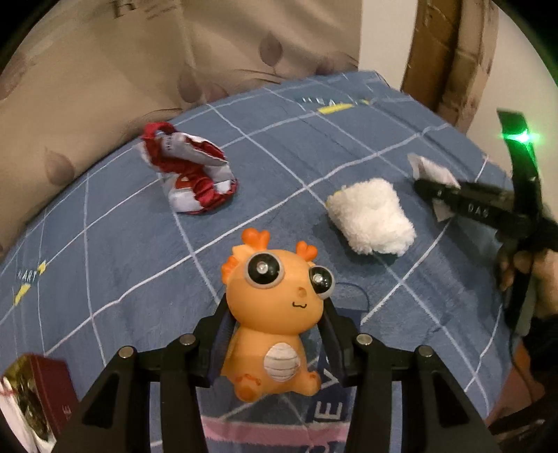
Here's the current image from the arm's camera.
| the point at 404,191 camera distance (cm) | 20.4 |
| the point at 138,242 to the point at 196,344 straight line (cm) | 15.7 |
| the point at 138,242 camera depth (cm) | 18.3 |
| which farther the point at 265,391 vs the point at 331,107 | point at 331,107 |
